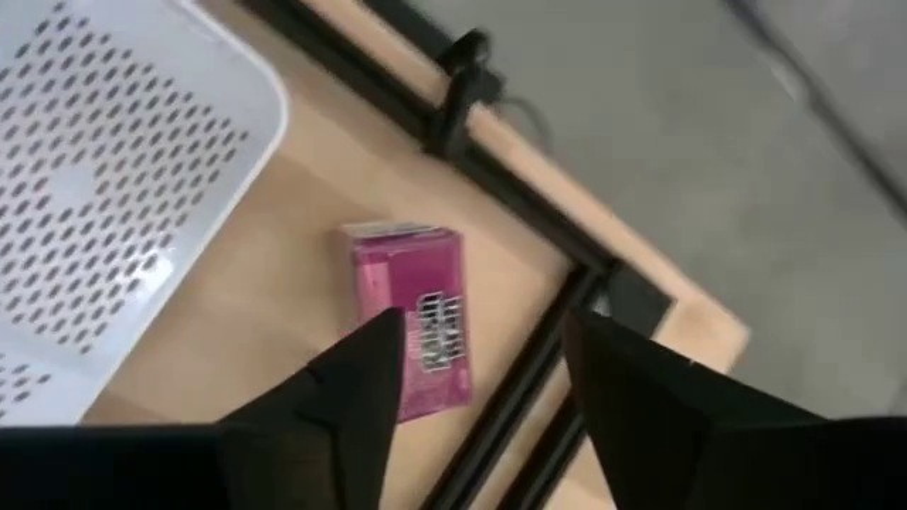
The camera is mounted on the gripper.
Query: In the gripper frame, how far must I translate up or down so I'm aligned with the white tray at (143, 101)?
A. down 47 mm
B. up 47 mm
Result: B
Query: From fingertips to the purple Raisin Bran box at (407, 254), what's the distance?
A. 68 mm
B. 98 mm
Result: A
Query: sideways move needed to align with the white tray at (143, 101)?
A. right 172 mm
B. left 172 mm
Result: B
